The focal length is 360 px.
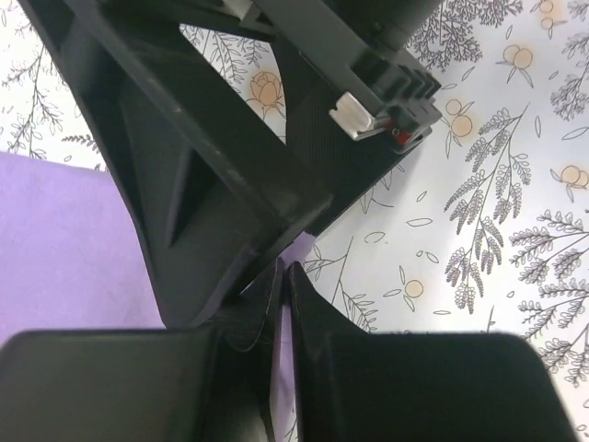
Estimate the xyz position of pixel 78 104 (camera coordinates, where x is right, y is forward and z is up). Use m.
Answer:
(-0.048, 0.082, 0.028)

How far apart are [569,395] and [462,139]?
139mm

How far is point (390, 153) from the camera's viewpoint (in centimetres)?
15.5

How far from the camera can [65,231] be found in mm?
203

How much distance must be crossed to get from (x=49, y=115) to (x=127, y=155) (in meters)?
0.160

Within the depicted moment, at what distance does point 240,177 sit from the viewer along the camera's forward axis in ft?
0.194

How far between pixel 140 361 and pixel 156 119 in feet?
0.207

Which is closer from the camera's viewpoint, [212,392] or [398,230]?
[212,392]

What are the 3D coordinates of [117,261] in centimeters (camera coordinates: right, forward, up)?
(-9.5, 20.0, -2.0)

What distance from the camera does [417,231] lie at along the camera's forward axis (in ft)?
0.618

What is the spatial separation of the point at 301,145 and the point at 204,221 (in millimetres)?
100

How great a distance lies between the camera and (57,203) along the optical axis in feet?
0.671

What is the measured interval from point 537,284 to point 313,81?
15.2cm

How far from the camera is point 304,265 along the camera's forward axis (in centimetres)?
19.2

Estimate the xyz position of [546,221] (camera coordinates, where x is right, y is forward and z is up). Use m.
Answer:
(0.133, 0.183, 0.001)

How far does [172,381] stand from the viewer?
1.20 inches

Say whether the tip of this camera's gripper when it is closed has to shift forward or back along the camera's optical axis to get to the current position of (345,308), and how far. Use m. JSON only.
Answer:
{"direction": "forward", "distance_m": 0.040}

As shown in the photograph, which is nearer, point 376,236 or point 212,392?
point 212,392

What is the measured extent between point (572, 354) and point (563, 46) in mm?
159

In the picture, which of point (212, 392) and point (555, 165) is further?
point (555, 165)

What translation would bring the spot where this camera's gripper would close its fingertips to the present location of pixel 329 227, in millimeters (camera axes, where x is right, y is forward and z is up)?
(24, 43, 16)

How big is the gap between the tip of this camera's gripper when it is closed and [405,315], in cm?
7.9

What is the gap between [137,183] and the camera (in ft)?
0.306

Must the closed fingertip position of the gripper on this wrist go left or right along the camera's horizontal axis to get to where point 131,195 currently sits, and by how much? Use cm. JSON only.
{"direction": "left", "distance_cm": 4.0}

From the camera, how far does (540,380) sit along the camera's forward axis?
3.1cm
